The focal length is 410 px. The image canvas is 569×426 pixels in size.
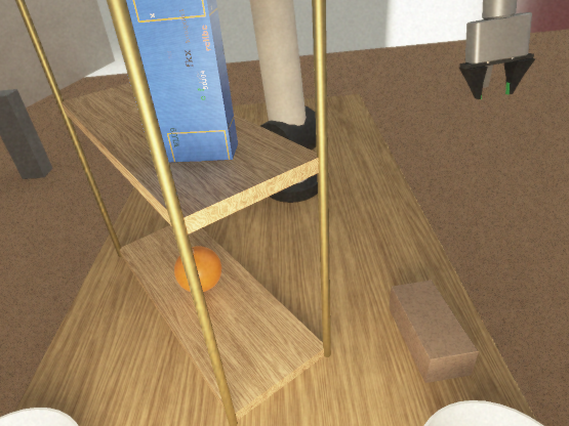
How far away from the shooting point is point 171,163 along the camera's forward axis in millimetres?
432

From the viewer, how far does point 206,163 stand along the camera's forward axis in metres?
0.426

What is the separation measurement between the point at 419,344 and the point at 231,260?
0.365 meters

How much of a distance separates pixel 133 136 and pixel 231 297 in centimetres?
32.2

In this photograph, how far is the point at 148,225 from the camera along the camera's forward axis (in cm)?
91.5

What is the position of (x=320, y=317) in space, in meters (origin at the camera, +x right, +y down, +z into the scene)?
(0.058, 0.172, 0.666)

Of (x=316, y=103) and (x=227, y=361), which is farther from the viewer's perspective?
(x=227, y=361)

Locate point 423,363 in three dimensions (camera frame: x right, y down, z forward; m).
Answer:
(0.187, 0.202, 0.555)

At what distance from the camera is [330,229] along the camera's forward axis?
2.804 ft

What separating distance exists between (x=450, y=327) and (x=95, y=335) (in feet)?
1.819

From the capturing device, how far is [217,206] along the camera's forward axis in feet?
1.191

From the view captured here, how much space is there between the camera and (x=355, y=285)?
72.0 centimetres

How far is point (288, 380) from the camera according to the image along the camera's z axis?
0.573m

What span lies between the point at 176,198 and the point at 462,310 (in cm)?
52.6

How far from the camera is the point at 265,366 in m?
0.579

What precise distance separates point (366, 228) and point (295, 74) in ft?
1.145

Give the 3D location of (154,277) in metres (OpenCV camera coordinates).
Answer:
(-0.243, 0.120, 0.747)

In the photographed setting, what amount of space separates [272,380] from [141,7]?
474 millimetres

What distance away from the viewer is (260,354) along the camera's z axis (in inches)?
23.41
